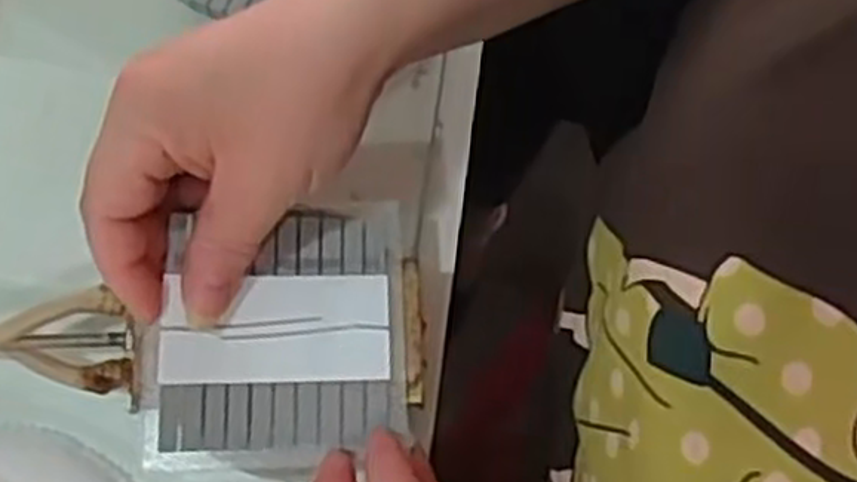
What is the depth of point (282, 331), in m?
0.360
